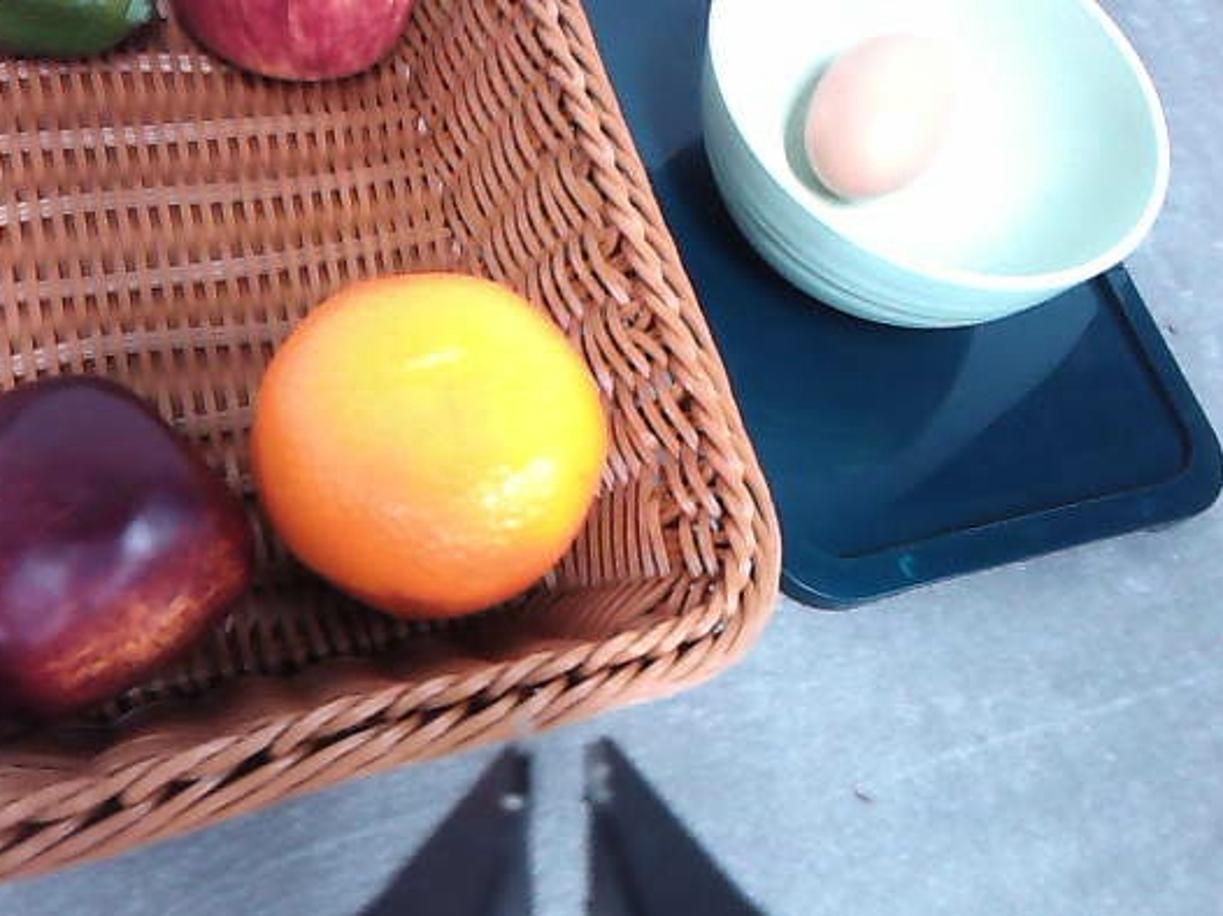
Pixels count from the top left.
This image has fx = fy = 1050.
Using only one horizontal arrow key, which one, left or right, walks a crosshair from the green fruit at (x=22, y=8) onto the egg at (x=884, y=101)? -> right
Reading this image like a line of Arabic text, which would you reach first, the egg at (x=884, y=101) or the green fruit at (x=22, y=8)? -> the egg
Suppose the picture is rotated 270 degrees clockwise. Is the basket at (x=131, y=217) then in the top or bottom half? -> bottom
